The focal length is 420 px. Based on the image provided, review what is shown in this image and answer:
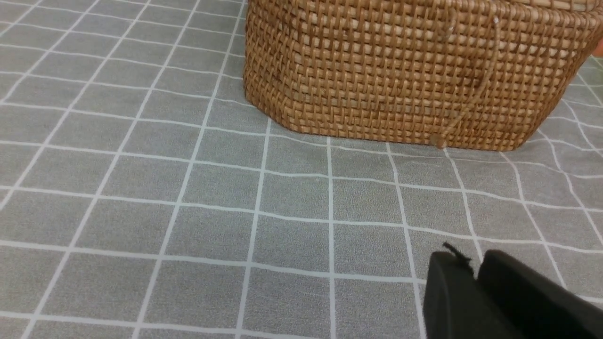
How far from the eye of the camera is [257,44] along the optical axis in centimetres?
31.6

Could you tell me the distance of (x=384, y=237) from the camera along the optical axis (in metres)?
0.27

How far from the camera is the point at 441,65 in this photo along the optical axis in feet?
0.97

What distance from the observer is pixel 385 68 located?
296 millimetres

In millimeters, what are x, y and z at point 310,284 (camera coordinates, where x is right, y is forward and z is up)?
(4, 236, -61)

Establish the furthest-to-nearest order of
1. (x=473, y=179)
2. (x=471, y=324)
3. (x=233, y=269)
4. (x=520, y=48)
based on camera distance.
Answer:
1. (x=473, y=179)
2. (x=520, y=48)
3. (x=233, y=269)
4. (x=471, y=324)

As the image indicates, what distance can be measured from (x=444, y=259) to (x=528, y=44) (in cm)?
24.0

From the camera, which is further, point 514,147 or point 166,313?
point 514,147

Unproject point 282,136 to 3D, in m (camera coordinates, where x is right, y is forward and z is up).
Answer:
(-0.016, 0.327, 0.030)

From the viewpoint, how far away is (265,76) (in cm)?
32.3

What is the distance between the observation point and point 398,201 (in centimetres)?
29.3

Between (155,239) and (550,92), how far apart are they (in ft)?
0.96

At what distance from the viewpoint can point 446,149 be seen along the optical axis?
13.47 inches

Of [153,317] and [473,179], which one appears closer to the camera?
[153,317]

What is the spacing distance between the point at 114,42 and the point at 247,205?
229 mm

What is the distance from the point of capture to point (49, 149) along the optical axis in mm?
281

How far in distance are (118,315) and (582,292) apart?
0.872 feet

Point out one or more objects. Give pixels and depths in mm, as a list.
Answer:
- worktop [188,212]: 260 mm
